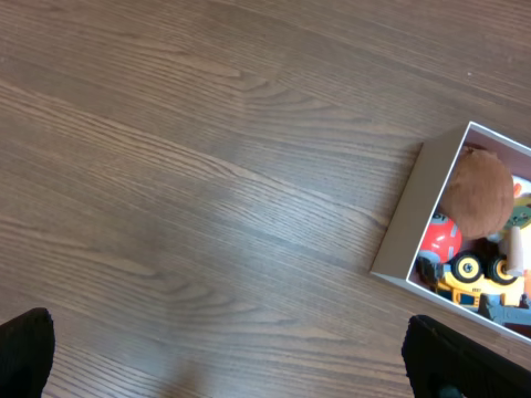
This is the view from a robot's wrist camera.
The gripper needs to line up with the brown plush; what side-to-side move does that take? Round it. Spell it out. Eleven inches right.
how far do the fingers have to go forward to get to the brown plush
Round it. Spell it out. Eleven inches.
